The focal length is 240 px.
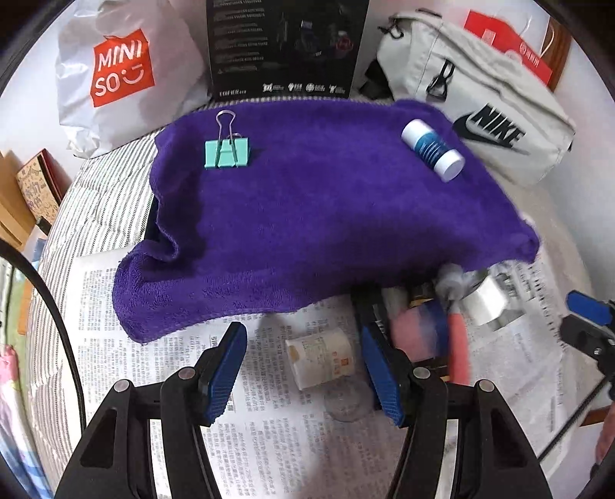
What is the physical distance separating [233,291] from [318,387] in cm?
7.5

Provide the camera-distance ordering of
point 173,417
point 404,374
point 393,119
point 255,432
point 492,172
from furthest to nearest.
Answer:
point 492,172
point 393,119
point 255,432
point 404,374
point 173,417

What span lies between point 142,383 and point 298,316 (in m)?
0.117

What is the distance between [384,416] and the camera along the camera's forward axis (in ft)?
0.390

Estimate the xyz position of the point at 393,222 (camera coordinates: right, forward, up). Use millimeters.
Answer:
(73, 181, 36)

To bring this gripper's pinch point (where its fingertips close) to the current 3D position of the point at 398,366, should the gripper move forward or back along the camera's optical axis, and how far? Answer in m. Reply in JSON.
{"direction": "back", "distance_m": 0.051}

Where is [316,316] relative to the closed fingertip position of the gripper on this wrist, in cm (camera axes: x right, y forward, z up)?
(0.8, 1.7, 0.3)

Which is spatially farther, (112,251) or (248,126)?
(248,126)

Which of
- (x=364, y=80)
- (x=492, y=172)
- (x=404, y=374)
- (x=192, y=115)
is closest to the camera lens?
(x=404, y=374)

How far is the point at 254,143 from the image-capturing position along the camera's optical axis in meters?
0.216

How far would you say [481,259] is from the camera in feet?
0.511

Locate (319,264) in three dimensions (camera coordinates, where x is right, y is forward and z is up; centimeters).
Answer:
(0.8, 12.4, 0.1)

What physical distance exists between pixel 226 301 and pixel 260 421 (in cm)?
7.4

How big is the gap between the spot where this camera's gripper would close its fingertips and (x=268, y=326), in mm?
25

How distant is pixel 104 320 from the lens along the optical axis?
0.129 m

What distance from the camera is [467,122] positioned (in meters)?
0.225

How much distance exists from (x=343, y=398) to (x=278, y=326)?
2.36 inches

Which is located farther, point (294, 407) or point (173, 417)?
point (294, 407)

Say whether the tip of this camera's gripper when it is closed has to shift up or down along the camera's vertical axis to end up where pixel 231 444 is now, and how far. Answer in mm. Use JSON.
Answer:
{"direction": "down", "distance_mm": 70}

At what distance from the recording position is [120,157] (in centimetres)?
21.6

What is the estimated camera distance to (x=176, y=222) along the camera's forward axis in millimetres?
151

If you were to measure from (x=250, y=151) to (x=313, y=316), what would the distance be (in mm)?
169

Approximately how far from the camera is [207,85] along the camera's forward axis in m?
0.248

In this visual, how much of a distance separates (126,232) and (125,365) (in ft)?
0.387

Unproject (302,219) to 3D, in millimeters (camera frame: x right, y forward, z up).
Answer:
(-1, 175, 36)

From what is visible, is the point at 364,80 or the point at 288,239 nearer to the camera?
the point at 288,239

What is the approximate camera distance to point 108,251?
153 mm
